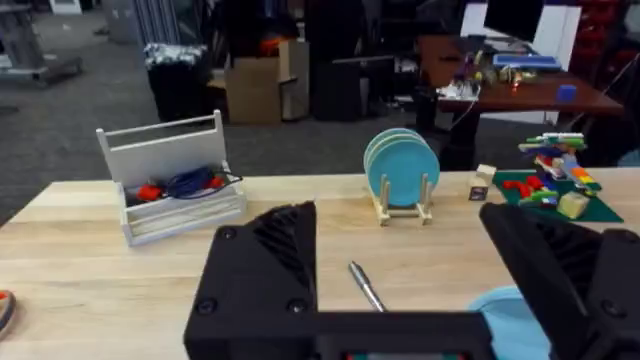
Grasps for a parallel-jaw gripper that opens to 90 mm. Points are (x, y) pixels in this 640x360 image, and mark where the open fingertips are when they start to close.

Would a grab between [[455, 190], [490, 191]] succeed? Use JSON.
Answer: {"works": true}

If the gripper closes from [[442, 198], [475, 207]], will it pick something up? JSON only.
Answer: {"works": false, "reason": "misses"}

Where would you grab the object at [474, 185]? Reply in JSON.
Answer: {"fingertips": [[459, 189], [492, 196]]}

